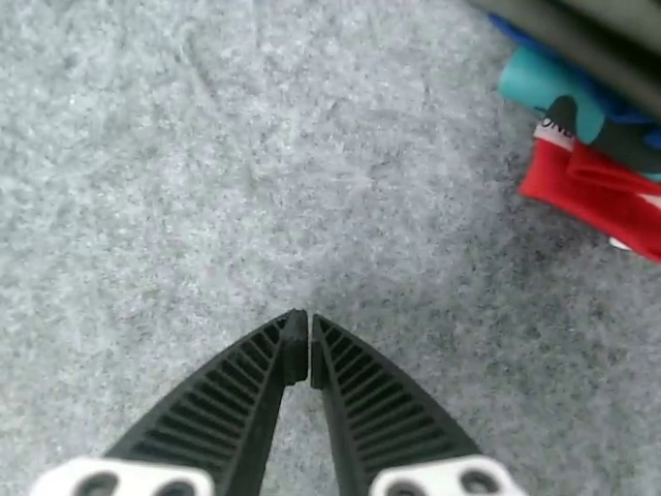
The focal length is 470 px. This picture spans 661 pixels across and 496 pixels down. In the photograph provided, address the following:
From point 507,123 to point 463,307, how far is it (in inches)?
2.21

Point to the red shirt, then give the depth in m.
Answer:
(594, 190), 0.124 m

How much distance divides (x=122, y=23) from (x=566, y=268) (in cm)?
15.5

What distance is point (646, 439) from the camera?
0.130 meters

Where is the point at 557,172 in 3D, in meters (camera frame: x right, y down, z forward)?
(0.061, -0.019, 0.125)

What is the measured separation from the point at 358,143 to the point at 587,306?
0.081 meters

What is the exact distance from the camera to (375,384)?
99 mm

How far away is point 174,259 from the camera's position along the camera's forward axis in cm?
14.3

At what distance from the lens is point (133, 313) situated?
142mm

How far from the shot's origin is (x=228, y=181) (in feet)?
0.472

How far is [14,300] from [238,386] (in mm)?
92

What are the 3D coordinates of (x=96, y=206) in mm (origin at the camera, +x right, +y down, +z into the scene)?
(-71, -12, 145)

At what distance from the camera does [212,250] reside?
0.142 meters

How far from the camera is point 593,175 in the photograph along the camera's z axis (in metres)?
0.119

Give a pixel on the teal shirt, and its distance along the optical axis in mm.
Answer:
(537, 87), 118 mm

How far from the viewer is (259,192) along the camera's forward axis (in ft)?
0.469
